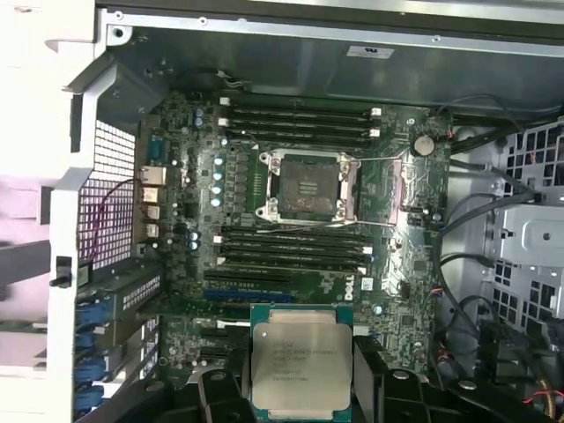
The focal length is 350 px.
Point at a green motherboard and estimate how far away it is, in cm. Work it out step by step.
Position in the image: (294, 200)
Edges: (154, 236), (433, 240)
Apparent size = sqrt((433 - 154)^2 + (240 - 236)^2) = 279 px
True size ≈ 28.6 cm
Distance from the camera = focal length * true size / apparent size = 350 * 28.6 / 279 = 35.9 cm
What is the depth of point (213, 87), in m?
0.35
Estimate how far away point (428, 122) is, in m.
0.36
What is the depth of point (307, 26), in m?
0.20
